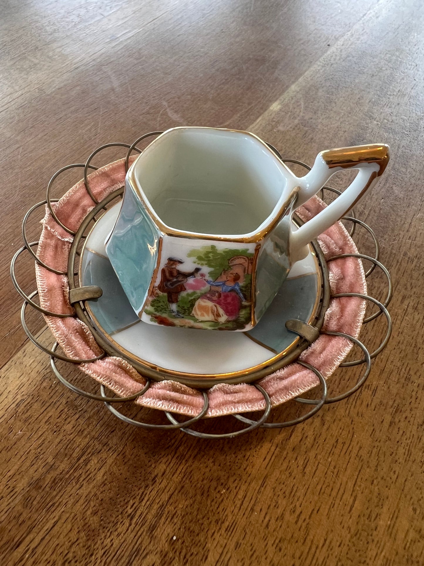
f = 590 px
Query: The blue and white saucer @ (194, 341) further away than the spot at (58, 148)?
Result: no
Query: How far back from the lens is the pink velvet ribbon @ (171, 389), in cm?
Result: Estimated at 18.3 centimeters.
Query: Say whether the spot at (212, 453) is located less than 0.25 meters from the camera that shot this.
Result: yes
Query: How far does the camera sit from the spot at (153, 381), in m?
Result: 0.188 meters from the camera.
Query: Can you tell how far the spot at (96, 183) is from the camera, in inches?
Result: That's 8.8 inches.
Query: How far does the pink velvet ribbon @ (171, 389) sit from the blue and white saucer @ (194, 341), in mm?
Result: It comes to 21 millimeters.
